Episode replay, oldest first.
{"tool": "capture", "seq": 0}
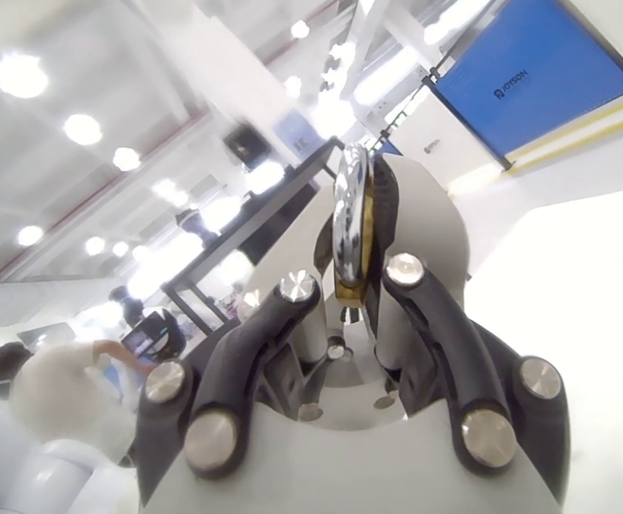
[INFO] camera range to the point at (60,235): 5.3 meters
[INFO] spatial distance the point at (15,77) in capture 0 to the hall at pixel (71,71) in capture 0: 0.5 meters
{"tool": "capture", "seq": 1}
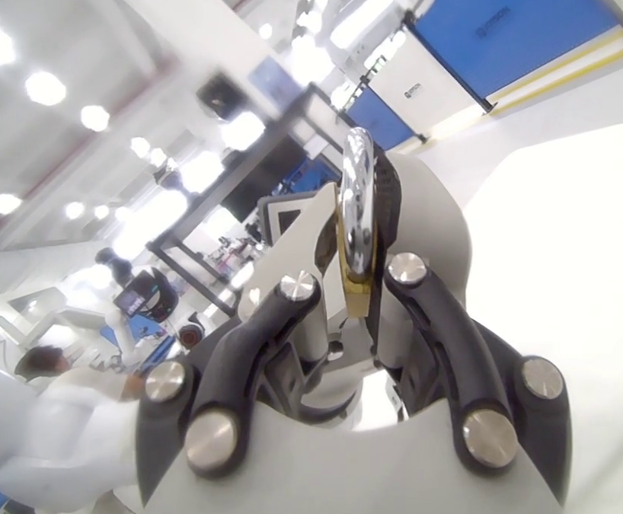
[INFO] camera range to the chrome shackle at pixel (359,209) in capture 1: 0.1 meters
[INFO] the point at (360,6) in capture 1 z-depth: 5.1 meters
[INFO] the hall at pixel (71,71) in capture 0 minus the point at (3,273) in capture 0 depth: -1.9 meters
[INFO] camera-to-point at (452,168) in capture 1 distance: 3.0 meters
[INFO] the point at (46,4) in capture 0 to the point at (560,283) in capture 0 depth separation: 1.9 meters
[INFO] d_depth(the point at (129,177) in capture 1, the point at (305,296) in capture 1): 5.9 meters
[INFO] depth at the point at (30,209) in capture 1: 5.1 meters
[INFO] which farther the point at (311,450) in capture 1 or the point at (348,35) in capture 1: the point at (348,35) in capture 1
